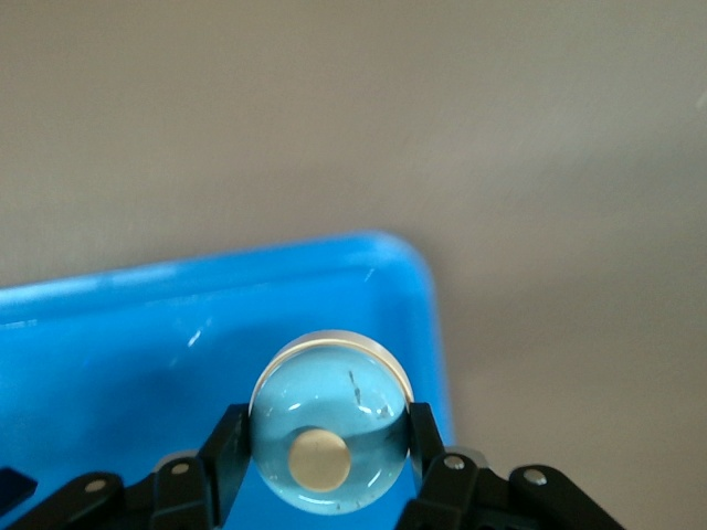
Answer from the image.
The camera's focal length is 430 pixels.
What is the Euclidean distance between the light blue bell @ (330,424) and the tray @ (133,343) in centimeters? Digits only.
17.8
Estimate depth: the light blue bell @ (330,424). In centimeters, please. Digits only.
13.5
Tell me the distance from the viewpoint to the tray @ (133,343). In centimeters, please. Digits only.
25.9
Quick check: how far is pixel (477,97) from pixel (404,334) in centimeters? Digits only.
14.5
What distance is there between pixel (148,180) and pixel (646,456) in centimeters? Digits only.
36.3
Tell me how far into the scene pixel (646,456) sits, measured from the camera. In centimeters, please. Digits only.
28.1
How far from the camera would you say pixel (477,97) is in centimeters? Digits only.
25.0
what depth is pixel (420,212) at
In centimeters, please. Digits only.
25.8
